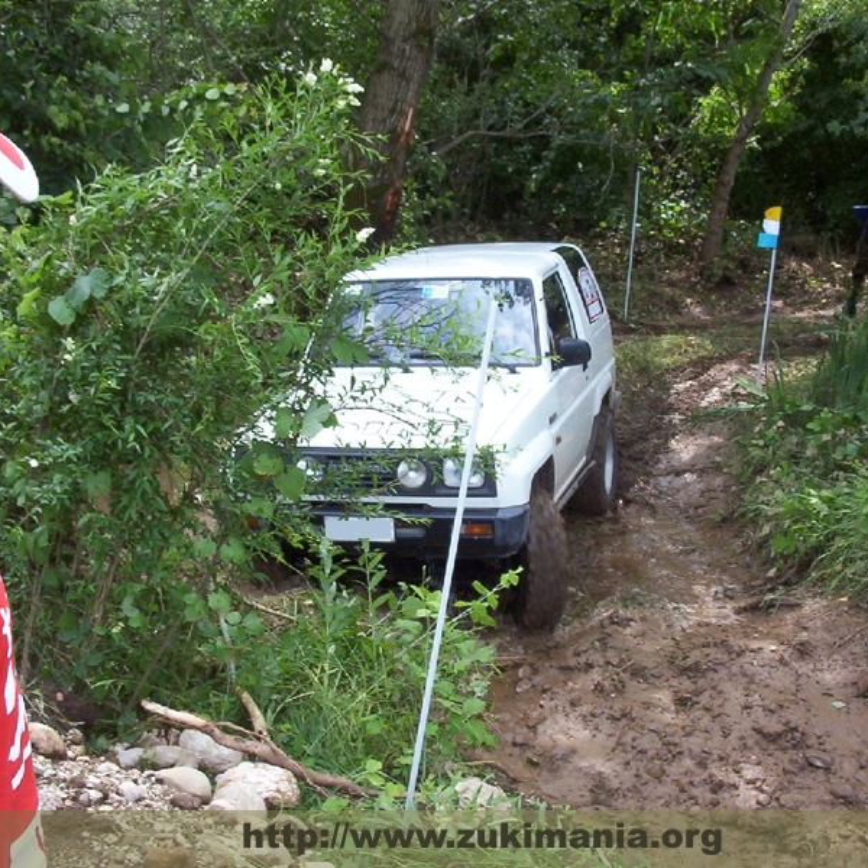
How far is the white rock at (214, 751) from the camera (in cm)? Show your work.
Edges: (179, 734), (238, 764)
True span ≈ 21.4 cm
Span in pixels = √((238 - 179)² + (764 - 734)²) = 66 px
Focal length ≈ 1130 px
Distance from the camera = focal length × true span / span in pixels = 1130 × 21.4 / 66 = 366.4 cm
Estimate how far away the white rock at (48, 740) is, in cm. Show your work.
Edges: (29, 722), (66, 757)
True span ≈ 15.3 cm
Span in pixels = √((66 - 29)² + (757 - 722)²) = 51 px
Distance from the camera = focal length × true span / span in pixels = 1130 × 15.3 / 51 = 339.0 cm
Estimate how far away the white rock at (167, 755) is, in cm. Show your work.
Edges: (142, 757), (196, 756)
True span ≈ 17.0 cm
Span in pixels = √((196 - 142)² + (757 - 756)²) = 54 px
Distance from the camera = focal length × true span / span in pixels = 1130 × 17.0 / 54 = 355.7 cm
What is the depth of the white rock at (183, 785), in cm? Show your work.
Edges: (158, 770), (209, 801)
True span ≈ 17.8 cm
Span in pixels = √((209 - 158)² + (801 - 770)²) = 60 px
Distance from the camera = focal length × true span / span in pixels = 1130 × 17.8 / 60 = 335.2 cm
